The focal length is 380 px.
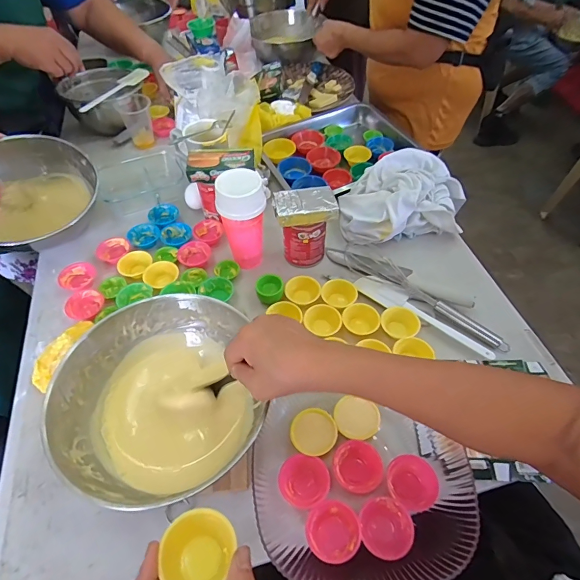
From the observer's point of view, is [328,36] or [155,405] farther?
[328,36]

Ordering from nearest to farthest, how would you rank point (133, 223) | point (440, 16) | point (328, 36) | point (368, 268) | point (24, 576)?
1. point (24, 576)
2. point (368, 268)
3. point (133, 223)
4. point (440, 16)
5. point (328, 36)

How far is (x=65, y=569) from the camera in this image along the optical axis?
1.339ft

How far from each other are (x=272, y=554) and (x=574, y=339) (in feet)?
4.993

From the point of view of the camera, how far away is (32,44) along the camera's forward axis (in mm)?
701

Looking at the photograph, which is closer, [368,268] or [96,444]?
[96,444]

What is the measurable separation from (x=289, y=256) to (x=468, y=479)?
16.34 inches

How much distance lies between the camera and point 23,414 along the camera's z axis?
514 mm

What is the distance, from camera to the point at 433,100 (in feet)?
3.239

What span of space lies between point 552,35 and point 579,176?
0.788m

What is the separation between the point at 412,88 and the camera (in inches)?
38.78

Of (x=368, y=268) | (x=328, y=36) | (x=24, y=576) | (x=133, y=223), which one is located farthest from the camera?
(x=328, y=36)

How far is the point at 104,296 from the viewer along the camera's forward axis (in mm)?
635

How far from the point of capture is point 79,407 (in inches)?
17.82

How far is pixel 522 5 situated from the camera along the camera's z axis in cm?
175.2

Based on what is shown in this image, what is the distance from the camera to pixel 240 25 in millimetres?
991

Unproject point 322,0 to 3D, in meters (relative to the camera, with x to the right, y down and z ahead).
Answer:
(0.090, -0.811, 1.071)

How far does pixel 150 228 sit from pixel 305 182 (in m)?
0.313

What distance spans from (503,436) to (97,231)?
2.359 ft

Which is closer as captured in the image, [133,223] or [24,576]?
[24,576]

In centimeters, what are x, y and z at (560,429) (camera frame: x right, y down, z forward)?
(21.2, 10.9, 30.0)

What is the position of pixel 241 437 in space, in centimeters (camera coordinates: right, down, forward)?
(-5.7, 17.1, 44.3)

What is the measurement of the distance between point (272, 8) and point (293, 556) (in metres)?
1.387
